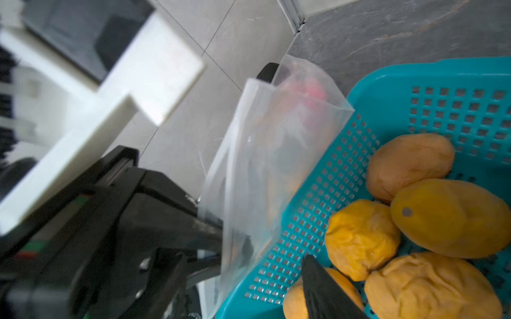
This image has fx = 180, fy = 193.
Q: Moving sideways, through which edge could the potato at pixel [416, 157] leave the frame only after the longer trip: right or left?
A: Left.
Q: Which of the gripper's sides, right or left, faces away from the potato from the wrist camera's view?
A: Left.
